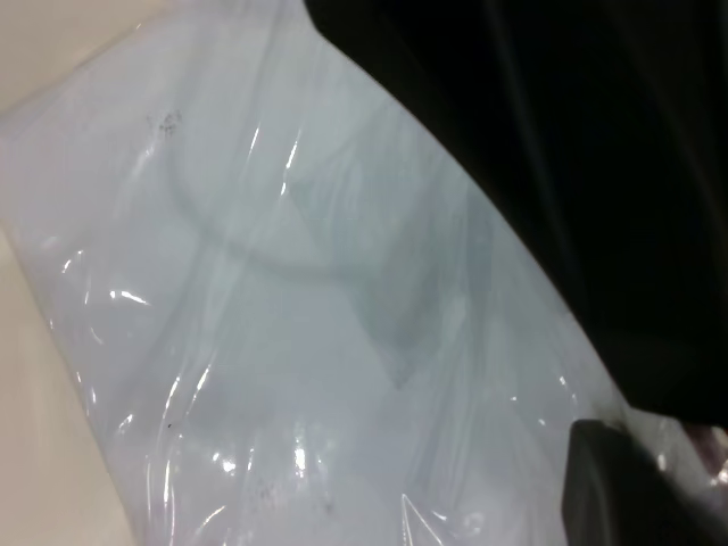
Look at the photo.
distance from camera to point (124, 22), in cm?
That's 32.7 cm.
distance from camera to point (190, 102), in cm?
That's 30.6 cm.
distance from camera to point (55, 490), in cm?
That's 27.5 cm.
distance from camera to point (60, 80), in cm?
That's 32.5 cm.
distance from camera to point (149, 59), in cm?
That's 31.8 cm.
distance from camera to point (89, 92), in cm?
That's 32.0 cm.
